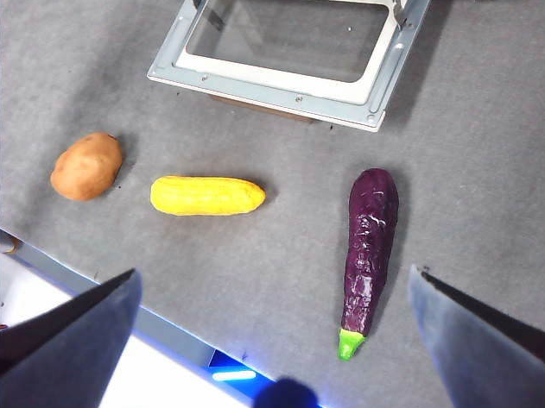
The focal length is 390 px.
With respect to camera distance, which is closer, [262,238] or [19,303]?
[262,238]

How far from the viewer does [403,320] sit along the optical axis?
33.7 centimetres

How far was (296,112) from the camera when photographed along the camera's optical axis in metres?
0.38

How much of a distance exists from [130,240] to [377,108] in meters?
0.32

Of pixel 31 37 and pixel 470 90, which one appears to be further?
pixel 31 37

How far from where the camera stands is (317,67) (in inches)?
17.10

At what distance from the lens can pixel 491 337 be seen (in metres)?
0.09

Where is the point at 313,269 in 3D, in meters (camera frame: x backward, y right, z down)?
(-0.379, 0.041, 0.064)

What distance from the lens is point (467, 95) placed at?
363 mm

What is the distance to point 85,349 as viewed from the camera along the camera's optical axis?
94mm

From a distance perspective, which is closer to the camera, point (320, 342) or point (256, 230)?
point (320, 342)

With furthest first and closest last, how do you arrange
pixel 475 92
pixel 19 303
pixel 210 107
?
pixel 19 303 → pixel 210 107 → pixel 475 92

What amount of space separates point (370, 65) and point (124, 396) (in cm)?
42.1

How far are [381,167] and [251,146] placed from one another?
14.8cm

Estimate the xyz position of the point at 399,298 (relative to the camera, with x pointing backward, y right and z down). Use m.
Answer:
(-0.343, 0.112, 0.083)

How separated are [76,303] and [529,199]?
0.34m

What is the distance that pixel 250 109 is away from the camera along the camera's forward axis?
1.496 feet

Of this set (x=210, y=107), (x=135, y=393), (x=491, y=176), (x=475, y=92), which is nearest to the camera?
(x=491, y=176)

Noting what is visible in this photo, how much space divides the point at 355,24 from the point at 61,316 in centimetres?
42.8

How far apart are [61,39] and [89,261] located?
376 mm

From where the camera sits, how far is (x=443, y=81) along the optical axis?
14.78 inches

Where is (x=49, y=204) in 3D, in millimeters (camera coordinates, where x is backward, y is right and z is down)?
(-542, -305, 0)

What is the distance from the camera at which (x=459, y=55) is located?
0.38 m
